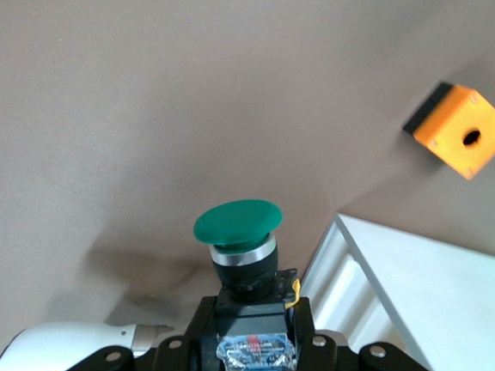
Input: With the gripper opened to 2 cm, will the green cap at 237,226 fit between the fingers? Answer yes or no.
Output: no
